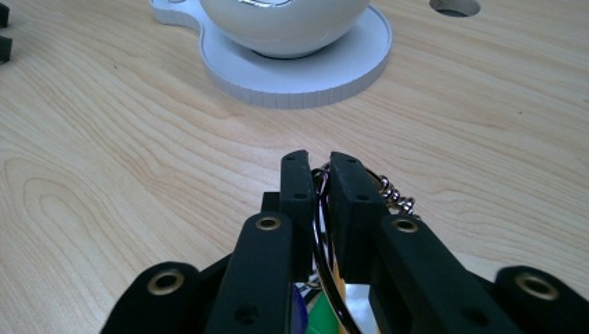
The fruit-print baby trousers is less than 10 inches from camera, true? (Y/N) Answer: can't see any fruit-print baby trousers
